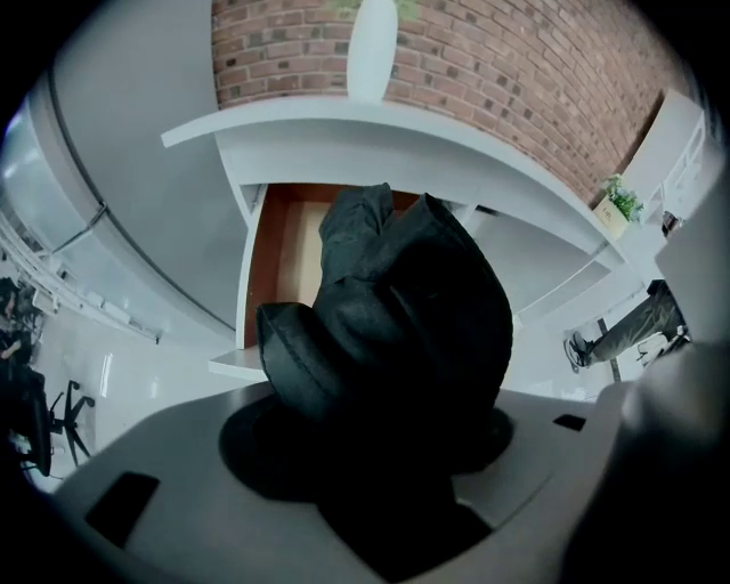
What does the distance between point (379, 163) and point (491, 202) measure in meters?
0.16

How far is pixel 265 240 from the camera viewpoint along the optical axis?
23.3 cm

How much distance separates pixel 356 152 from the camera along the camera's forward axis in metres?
0.15

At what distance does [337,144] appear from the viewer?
0.14 m

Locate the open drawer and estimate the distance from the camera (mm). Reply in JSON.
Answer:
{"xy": [294, 246], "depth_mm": 307}

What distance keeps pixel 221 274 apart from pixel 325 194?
0.51 m

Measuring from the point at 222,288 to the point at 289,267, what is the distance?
446mm

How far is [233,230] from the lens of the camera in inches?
21.78

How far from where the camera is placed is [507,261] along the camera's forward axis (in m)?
0.64

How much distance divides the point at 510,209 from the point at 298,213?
1.216 feet

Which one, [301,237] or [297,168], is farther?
[301,237]

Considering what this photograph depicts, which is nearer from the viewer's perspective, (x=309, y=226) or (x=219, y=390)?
(x=309, y=226)

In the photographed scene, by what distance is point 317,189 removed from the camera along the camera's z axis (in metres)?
0.28

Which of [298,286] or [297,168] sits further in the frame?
[298,286]

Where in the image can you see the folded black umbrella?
(399, 331)

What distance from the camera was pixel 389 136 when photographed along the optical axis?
131 mm

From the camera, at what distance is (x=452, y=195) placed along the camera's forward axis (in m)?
0.19

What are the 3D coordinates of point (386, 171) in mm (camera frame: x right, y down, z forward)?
(21, -130, 168)

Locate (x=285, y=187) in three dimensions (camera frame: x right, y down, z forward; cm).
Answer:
(-14.7, -18.3, 26.7)
